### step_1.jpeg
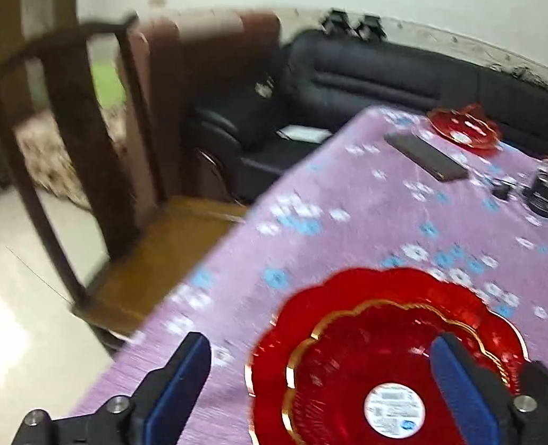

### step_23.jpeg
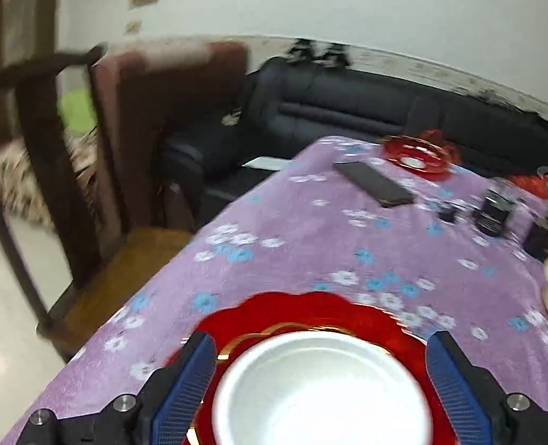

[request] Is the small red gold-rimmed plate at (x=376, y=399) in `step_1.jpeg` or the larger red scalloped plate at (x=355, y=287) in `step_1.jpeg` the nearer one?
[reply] the small red gold-rimmed plate
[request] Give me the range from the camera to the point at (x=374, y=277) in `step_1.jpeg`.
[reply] 24.3 cm
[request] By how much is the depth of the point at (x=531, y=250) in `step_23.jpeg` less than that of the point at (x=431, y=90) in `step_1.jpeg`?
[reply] 87.9 cm
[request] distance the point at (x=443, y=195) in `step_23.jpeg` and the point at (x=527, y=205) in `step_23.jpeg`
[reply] 23.2 cm
